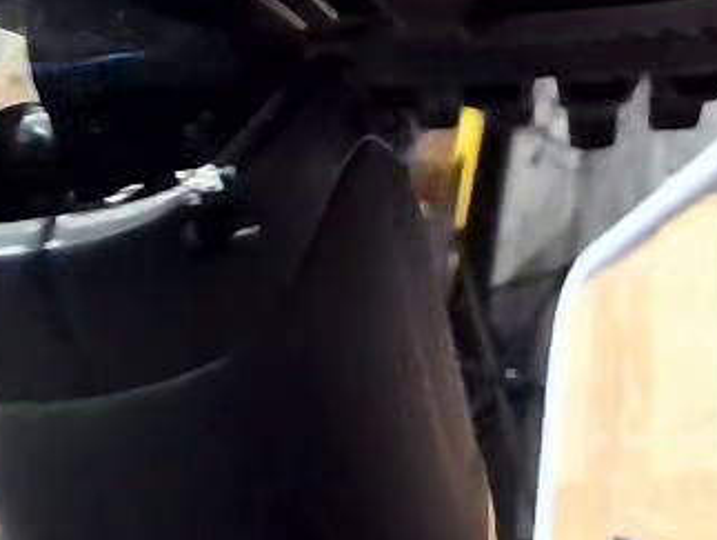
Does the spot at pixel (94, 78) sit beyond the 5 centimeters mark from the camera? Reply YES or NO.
YES
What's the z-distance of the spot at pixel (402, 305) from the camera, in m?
0.074
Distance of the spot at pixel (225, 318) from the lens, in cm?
6.1
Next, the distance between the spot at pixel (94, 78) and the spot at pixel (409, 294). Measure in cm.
3.7
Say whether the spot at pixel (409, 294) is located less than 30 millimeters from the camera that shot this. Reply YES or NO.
NO
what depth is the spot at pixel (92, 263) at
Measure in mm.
58
